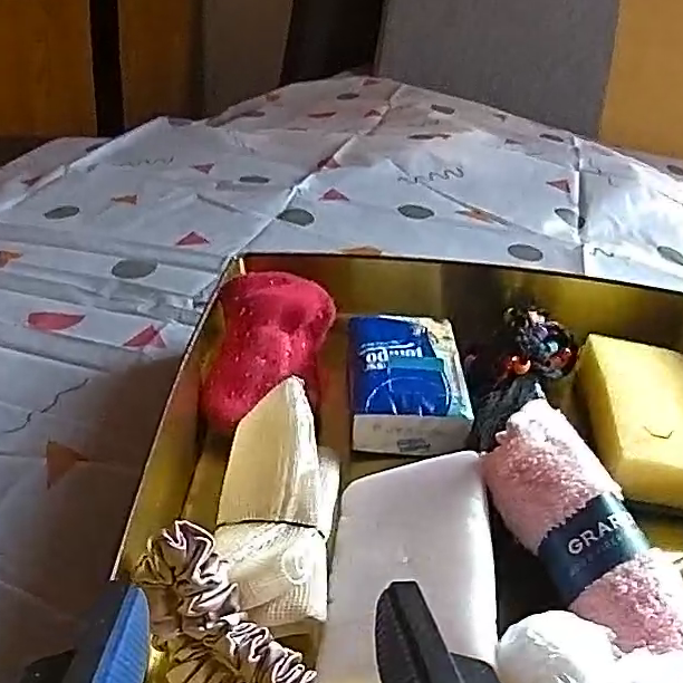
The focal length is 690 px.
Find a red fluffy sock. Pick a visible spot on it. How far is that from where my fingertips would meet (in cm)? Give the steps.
Where the fingertips would meet: at (259, 594), depth ≈ 13.1 cm
Red fluffy sock: at (266, 344), depth ≈ 31.6 cm
Ahead = object depth − fingertip depth = 31.6 − 13.1 = 18.5 cm
Right of the fingertips ≈ 0.3 cm
Down from the fingertips ≈ -6.8 cm
Distance = √(ahead² + right² + down²) = √(18.5² + 0.3² + (-6.8)²) = 19.7 cm
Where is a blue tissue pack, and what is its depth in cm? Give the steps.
Pixel: (406, 383)
Opposite edges: (350, 387), (465, 384)
Span in the image = √((465 − 350)² + (387 − 384)²) = 115 px
Actual span ≈ 5.3 cm
Distance from the camera = focal length × actual span / span in the image = 690 × 5.3 / 115 = 31.8 cm
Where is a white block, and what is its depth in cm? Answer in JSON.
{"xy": [410, 563], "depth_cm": 22.4}
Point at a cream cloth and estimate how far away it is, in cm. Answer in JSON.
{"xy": [277, 497], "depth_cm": 25.5}
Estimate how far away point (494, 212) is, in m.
0.544
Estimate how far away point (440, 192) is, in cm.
56.9
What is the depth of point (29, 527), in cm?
27.8
